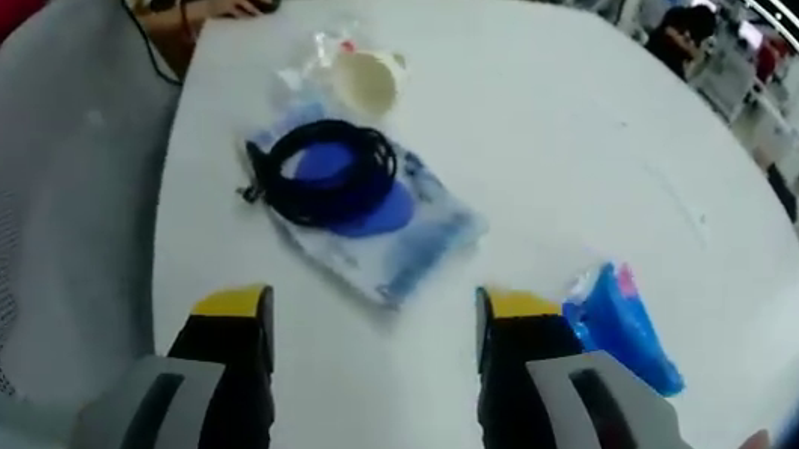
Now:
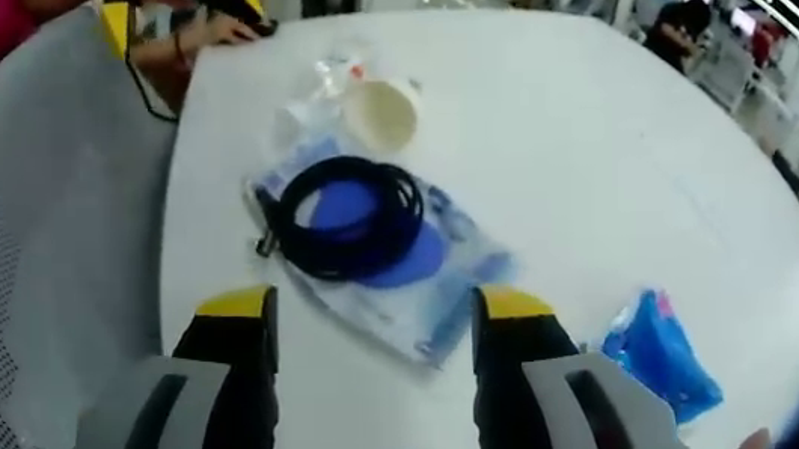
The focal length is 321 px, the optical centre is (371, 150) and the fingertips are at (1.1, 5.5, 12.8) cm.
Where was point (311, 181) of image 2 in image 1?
[298, 141]
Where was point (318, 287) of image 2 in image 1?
[296, 231]
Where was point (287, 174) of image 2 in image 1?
[277, 132]
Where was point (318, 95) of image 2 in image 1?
[311, 65]
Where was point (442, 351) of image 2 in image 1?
[400, 295]
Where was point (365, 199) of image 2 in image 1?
[345, 158]
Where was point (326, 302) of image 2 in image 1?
[302, 244]
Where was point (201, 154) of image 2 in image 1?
[201, 115]
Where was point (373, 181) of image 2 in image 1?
[354, 144]
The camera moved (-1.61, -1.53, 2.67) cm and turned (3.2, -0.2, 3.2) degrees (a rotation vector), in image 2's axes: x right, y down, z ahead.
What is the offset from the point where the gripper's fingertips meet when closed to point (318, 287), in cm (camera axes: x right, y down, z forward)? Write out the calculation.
In image 1: (296, 231)
Lens distortion: too large to triangulate
Depth ≈ 19.3 cm
Right of the camera ≈ -3.4 cm
Down from the camera ≈ 8.9 cm
From the fingertips = (right, down, depth) − fingertips = (-3.4, 8.9, 19.3) − (1.1, 5.5, 12.8) = (-4.5, 3.4, 6.5) cm
Between the fingers? no
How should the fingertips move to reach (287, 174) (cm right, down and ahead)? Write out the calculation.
In image 1: (277, 132)
Lens distortion: small
Corrected for the turn = (277, 132) rotated by (-3.2, 0.2, -3.2) degrees = (278, 155)
Parallax in y = 155 − 174 = -19 px
Pixels from centre = 155 − 150 = 5 px
Depth = (focal length × move down − pixels from centre × move ahead) / parallax = (321 × (-1.53) − 5 × 2.67) / (-19) = (-491.13 − 13.35) / (-19) = -504.48 / (-19) = 26.6 cm
Right of the camera ≈ -7.1 cm
Down from the camera ≈ 2.0 cm
From the fingertips = (right, down, depth) − fingertips = (-7.1, 2.0, 26.6) − (1.1, 5.5, 12.8) = (-8.2, -3.5, 13.8) cm
Between the fingers? no
